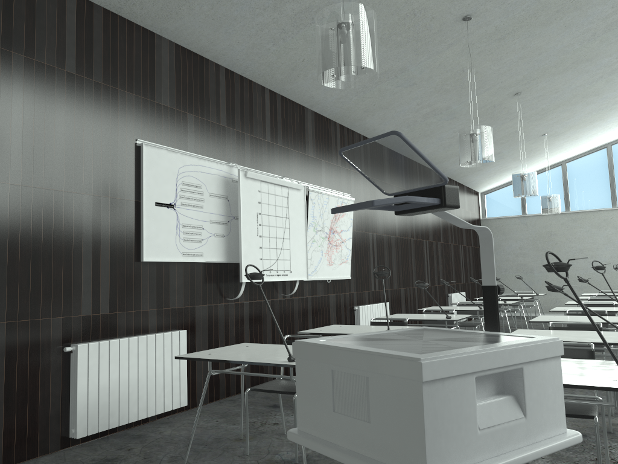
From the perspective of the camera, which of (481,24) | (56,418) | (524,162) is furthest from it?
(524,162)

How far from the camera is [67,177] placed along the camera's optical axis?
3.78 metres

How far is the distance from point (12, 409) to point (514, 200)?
1301 centimetres

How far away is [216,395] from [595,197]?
11.5 meters

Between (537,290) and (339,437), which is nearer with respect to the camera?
(339,437)

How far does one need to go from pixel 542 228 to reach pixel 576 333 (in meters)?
10.3

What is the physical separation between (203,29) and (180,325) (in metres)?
2.64

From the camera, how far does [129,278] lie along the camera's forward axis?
417cm

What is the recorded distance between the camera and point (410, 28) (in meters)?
5.75

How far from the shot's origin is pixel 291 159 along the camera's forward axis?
6.37 metres

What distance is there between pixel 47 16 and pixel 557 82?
733 cm

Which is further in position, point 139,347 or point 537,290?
point 537,290

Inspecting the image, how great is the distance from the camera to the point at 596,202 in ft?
42.7

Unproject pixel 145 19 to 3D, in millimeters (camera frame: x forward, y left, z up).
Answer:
(4496, 1371, 1782)

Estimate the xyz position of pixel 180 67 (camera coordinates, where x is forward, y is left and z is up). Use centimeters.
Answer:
(490, 118, 151)

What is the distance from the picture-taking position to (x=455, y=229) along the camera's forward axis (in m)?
12.0

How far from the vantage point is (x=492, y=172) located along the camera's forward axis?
496 inches

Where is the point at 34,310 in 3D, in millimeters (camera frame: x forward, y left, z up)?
(3499, 1793, -511)

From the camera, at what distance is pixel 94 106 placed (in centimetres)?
404

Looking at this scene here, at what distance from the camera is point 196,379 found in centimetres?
474

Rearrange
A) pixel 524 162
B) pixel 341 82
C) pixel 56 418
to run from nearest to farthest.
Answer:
pixel 341 82 → pixel 56 418 → pixel 524 162

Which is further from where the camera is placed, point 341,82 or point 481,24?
point 481,24

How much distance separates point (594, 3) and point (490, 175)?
6.72 metres
